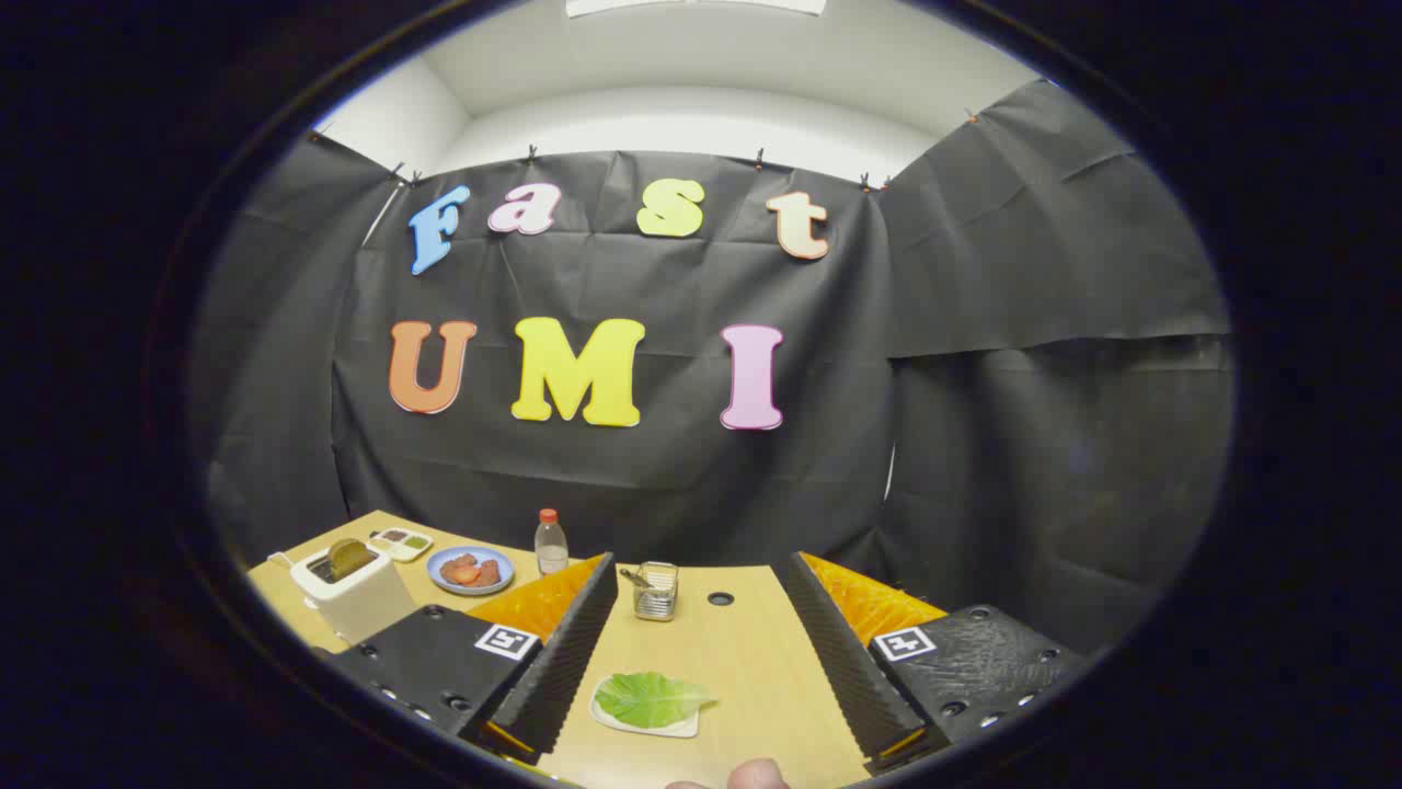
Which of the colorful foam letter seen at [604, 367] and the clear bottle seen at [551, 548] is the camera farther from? the colorful foam letter
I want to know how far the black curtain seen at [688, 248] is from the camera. 917 mm
